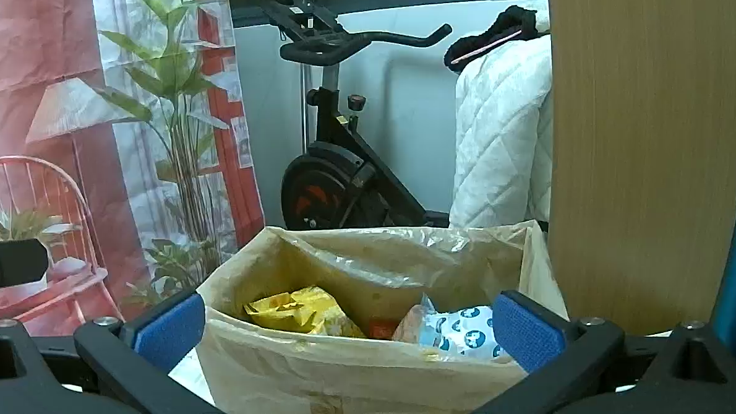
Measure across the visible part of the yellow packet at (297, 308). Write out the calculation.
True span ≈ 10.0 cm
Opposite edges: (244, 305), (345, 312)
Apparent span = √((345 − 244)² + (312 − 305)²) = 101 px
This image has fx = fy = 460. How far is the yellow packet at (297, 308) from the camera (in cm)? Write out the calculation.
Depth = focal length × true span / apparent span = 460 × 10.0 / 101 = 45.5 cm
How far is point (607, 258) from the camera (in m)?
0.639
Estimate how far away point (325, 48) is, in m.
1.144
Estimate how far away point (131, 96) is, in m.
1.014
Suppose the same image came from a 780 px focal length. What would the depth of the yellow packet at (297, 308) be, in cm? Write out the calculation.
Depth = focal length × true span / apparent span = 780 × 10.0 / 101 = 77.2 cm
